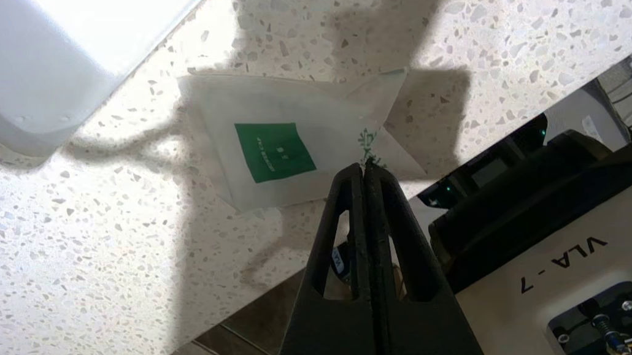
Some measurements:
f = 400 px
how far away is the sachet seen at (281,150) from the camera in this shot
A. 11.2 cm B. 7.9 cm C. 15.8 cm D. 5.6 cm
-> C.
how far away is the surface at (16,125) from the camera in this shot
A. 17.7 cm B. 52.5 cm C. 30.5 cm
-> A.
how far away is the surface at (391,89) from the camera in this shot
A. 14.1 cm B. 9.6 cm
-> A.
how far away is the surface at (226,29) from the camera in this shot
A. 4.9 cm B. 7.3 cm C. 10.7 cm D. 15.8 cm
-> D.
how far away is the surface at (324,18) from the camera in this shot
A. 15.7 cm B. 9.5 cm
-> A.
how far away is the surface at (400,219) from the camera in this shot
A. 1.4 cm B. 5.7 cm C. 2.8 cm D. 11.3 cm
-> D.
